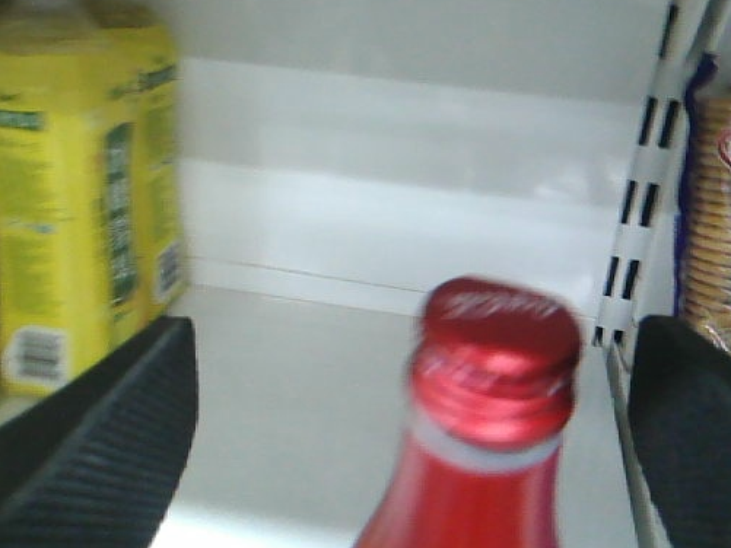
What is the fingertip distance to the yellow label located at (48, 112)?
About 26.1 centimetres straight-line.
